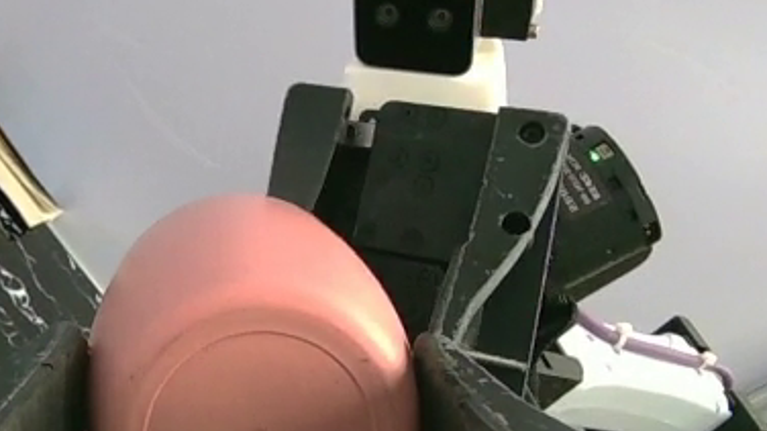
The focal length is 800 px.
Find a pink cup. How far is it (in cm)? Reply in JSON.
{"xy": [253, 405], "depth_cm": 12.3}
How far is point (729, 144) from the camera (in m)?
0.76
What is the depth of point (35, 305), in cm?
68.7
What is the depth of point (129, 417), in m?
0.12
